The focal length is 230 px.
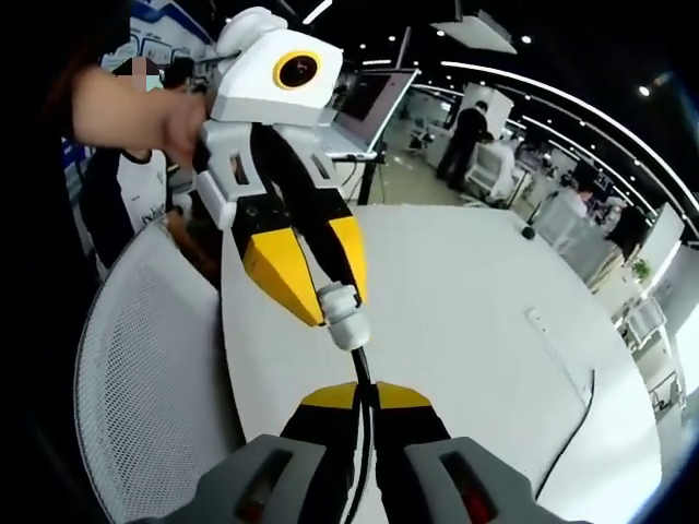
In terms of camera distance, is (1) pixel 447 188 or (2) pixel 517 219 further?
(1) pixel 447 188

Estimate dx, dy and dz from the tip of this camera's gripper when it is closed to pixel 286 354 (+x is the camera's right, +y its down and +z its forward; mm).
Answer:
(-100, 48, 157)

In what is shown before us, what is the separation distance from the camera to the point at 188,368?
0.208 metres

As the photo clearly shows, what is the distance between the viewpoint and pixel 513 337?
0.372 meters

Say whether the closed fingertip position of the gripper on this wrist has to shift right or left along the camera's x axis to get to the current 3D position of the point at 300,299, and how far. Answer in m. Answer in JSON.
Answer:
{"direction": "left", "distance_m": 0.029}

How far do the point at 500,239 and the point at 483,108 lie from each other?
308.1 cm

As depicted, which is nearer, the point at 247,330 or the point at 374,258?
the point at 247,330

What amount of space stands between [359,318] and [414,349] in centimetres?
25.4

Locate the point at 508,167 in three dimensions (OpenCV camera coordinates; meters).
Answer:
(1.702, -1.184, 2.049)

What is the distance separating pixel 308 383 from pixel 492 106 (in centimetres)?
541.5

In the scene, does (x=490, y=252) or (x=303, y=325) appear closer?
(x=303, y=325)

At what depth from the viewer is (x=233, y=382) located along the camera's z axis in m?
0.235

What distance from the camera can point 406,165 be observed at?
337.6 centimetres

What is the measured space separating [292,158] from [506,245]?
0.738 m

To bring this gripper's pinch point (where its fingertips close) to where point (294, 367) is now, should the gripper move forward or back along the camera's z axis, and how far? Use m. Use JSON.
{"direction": "forward", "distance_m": 0.147}

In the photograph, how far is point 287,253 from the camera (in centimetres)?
9.7

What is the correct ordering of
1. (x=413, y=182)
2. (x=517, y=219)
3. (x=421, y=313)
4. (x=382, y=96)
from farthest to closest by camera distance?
(x=413, y=182), (x=517, y=219), (x=382, y=96), (x=421, y=313)

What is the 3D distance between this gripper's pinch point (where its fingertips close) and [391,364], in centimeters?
19.3

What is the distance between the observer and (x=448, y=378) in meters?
0.296

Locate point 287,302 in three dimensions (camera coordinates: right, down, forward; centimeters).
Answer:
(-3.2, 1.4, 9.9)

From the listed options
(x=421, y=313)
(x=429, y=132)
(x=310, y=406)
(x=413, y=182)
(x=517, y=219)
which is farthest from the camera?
(x=429, y=132)

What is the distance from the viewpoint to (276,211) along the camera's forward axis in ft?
0.333

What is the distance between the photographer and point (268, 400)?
0.233 meters

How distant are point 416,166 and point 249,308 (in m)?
3.799

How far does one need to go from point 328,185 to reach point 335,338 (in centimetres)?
8.8

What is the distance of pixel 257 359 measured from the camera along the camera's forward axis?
267 millimetres

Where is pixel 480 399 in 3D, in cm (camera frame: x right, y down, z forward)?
(18.1, 19.2, 27.5)
